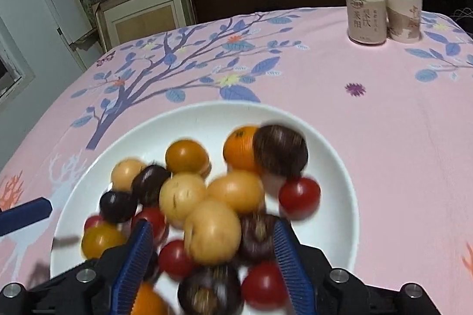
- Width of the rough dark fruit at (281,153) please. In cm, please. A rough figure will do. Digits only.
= 4
